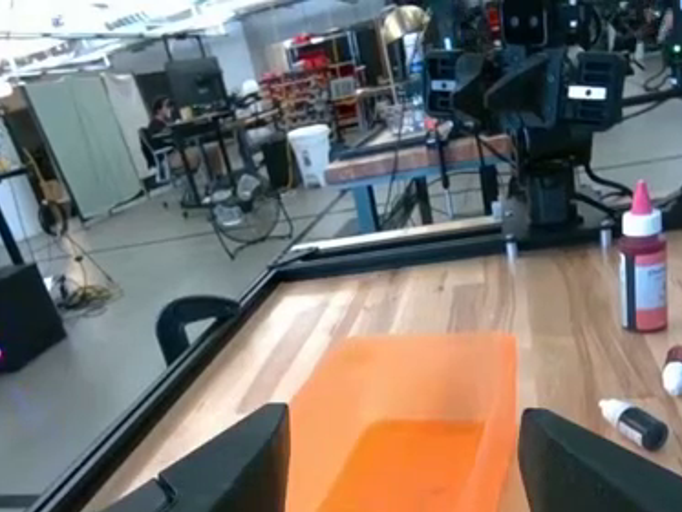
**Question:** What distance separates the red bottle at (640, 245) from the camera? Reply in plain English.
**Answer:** Measured from the camera, the red bottle at (640, 245) is 0.455 metres away.

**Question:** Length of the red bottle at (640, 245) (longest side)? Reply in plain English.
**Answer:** Lengthwise, the red bottle at (640, 245) comes in at around 0.118 metres.

